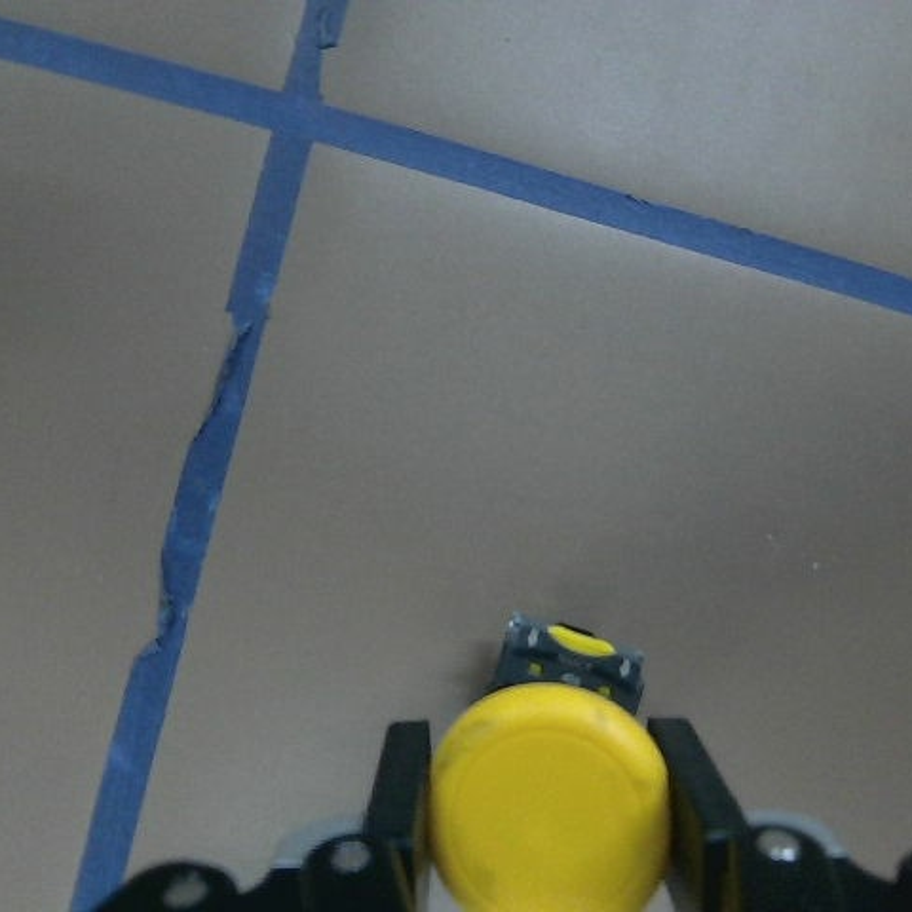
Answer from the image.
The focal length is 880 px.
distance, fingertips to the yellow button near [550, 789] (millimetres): 33
